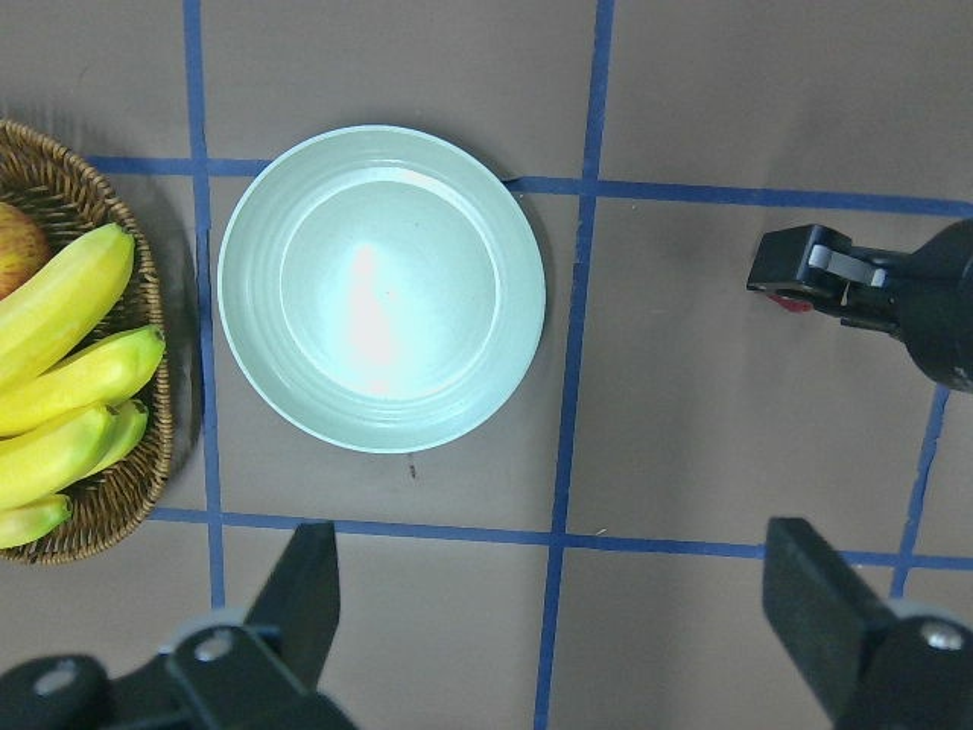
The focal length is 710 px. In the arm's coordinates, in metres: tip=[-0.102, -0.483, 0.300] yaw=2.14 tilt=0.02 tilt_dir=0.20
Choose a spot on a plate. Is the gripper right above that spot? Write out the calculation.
Plate: at (380, 272)
Going straight down, the gripper lands at: (531, 321)
Gap right in the image ≈ -0.093 m
Gap up in the image ≈ 0.030 m
Image right, in the arm's axes = (cos(yaw), sin(yaw)) = (cos(2.14), sin(2.14)) = (-0.539, 0.842)
Image up, in the arm's axes = (-sin(yaw), cos(yaw)) = (-0.842, -0.539)
Move = gap right × image right + gap up × image up = -0.093 × (-0.539, 0.842) + 0.030 × (-0.842, -0.539) = (0.025, -0.094) m
New position = tip + move = (-0.102, -0.483) + (0.025, -0.094) = (-0.077, -0.577) m
Distance to move = √(0.025² + (-0.094)²) = 0.097 m
Lined up (within 0.02 m)? 0.097 ≥ 0.02, so no
